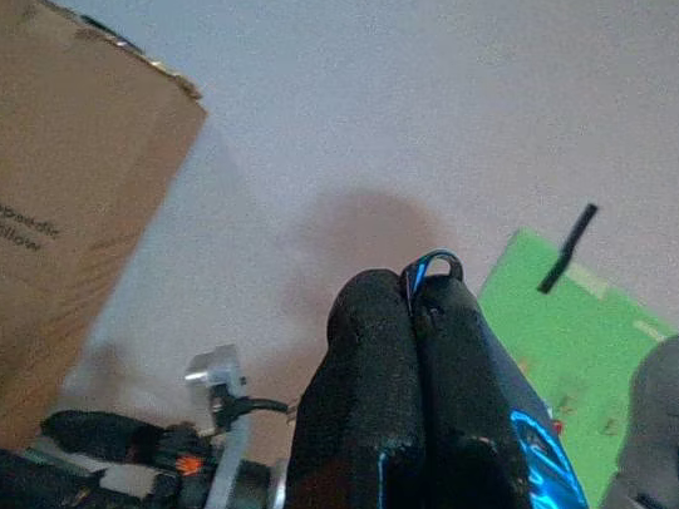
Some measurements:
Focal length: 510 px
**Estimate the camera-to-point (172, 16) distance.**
51.2 cm

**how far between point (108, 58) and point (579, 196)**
55.8 cm

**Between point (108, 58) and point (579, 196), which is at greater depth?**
point (579, 196)

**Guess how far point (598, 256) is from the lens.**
67.1 cm

